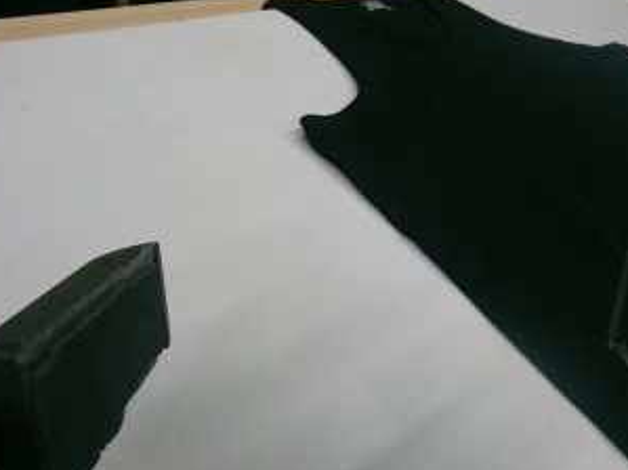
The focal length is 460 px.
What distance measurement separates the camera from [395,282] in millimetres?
208

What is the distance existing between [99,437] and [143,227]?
161mm

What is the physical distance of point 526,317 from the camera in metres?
0.20

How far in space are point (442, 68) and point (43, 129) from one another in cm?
28.4

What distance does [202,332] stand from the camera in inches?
7.26

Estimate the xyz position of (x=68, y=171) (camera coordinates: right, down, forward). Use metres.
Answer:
(-0.126, -0.033, 0.244)

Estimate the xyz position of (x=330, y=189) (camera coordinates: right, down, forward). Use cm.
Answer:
(1.0, -2.5, 25.0)

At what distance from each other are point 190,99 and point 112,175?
0.08 m

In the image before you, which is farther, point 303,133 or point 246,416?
point 303,133

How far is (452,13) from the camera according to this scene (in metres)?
0.45

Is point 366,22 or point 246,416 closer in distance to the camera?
point 246,416

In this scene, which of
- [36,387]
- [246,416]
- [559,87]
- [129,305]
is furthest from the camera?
[559,87]

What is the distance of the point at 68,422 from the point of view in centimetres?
6.3

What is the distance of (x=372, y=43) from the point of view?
381 mm

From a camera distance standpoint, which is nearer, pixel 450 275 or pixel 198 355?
pixel 198 355

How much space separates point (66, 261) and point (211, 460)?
109 millimetres

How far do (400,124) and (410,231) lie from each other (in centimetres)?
9.7

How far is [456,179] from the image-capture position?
0.858 ft

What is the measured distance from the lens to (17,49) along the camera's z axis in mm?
326

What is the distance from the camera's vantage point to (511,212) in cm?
24.4

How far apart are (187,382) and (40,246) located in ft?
0.32

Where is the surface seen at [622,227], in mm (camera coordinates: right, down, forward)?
(173, -4, 242)

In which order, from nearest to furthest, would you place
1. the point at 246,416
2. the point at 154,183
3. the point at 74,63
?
the point at 246,416
the point at 154,183
the point at 74,63
